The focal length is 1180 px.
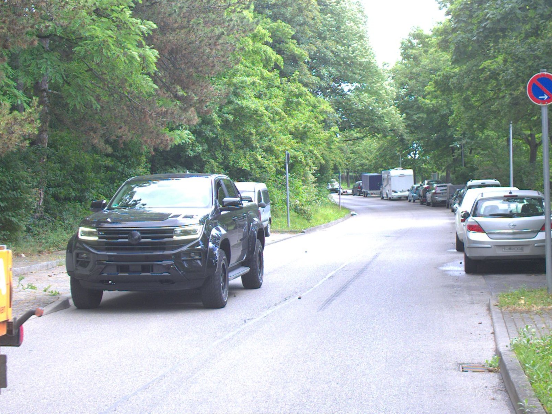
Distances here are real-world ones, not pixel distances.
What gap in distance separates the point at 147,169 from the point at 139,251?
24048mm

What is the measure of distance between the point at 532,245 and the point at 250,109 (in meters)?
24.8

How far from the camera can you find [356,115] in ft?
253

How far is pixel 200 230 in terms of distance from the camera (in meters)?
15.2

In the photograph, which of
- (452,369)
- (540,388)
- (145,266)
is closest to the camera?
(540,388)

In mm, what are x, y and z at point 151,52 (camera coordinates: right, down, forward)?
(-2704, -3348, 25670)

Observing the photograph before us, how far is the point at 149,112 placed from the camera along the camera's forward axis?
33.5 m

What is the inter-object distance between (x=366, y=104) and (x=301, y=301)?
60488 mm

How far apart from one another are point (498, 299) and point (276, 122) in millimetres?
28677

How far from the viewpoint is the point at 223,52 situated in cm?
2958

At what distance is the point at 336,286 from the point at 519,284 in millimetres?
2855

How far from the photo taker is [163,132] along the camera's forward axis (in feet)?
105

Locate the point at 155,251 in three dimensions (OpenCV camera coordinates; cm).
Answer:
(-156, 57, 1523)

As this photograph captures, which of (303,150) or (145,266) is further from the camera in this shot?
(303,150)

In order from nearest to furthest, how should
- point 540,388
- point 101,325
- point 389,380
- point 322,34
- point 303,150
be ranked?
point 540,388, point 389,380, point 101,325, point 303,150, point 322,34

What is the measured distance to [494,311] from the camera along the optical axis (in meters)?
14.8

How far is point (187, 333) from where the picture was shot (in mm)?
13034

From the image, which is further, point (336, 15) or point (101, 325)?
point (336, 15)

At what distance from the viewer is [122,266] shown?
49.8 feet

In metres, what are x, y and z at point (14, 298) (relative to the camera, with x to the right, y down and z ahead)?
(-1.49, 0.52, 6.72)

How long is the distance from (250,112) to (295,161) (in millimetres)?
3733

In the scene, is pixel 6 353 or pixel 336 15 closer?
pixel 6 353

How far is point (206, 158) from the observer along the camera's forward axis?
1765 inches
